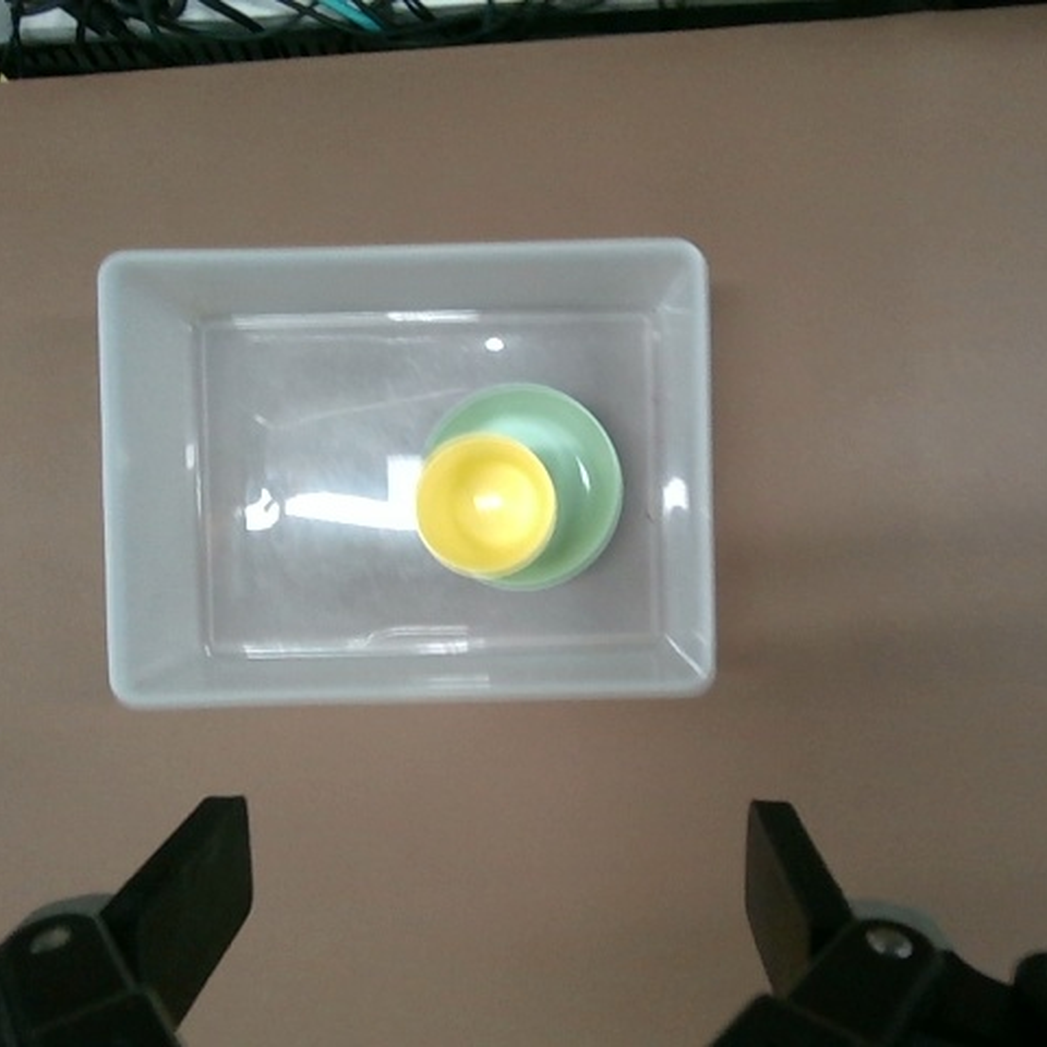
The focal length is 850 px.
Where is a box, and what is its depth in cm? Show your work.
Location: (153, 480)
Opposite edges: (104, 480), (710, 467)
Size in pixels = √((710 - 104)² + (480 - 467)²) = 606 px
Real size ≈ 32.2 cm
Distance = focal length · real size / size in pixels = 850 · 32.2 / 606 = 45.2 cm
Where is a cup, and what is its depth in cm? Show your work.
Location: (483, 502)
Opposite edges: (451, 439), (517, 570)
Size in pixels = √((517 - 451)² + (570 - 439)²) = 147 px
Real size ≈ 7.9 cm
Distance = focal length · real size / size in pixels = 850 · 7.9 / 147 = 45.7 cm
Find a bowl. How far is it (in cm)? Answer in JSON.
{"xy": [583, 461], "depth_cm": 51.1}
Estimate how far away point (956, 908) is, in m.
0.55
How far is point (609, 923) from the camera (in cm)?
55.0
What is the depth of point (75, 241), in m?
0.54
